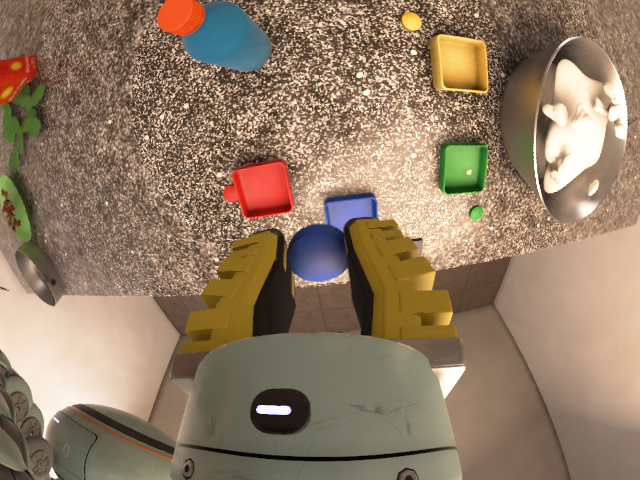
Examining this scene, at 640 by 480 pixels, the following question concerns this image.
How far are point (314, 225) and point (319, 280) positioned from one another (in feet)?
0.10

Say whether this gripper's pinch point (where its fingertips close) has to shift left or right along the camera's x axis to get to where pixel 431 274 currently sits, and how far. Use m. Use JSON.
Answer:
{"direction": "right", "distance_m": 0.038}

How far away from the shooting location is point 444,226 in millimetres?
459

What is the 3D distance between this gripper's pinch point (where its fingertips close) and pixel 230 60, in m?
0.24

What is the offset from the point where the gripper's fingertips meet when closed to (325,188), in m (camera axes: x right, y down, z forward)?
(0.010, -0.099, 0.301)

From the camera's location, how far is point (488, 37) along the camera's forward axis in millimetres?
254

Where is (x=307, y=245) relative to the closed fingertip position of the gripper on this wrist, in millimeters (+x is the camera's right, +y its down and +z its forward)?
(-5, -9, -3)

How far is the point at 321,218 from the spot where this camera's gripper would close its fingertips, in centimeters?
33.6

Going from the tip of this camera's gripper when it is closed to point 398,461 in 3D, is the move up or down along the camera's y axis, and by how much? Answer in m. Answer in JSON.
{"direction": "down", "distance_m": 0.021}

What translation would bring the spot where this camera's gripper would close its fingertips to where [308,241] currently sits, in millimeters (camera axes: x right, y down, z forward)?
(-4, -10, -3)

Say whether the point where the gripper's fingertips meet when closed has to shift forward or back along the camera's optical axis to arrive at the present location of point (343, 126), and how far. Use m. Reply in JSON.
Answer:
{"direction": "forward", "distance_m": 0.243}

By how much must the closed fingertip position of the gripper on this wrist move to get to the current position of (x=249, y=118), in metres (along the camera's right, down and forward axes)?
(-0.110, -0.203, 0.233)

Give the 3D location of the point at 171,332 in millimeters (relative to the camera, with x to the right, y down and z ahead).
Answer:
(-1464, 912, 2046)

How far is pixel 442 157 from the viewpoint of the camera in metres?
0.37

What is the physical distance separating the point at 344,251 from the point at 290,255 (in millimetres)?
26

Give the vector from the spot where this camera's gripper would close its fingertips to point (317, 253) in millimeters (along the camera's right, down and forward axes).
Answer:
(0, -5, 1)

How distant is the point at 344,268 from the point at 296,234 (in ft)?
0.10

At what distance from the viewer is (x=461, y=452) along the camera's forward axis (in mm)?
1003

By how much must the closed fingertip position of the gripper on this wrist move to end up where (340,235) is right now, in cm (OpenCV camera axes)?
(1.1, -1.3, 0.1)

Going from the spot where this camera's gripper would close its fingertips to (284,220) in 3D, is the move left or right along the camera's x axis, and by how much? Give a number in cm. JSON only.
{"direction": "left", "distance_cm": 6.4}
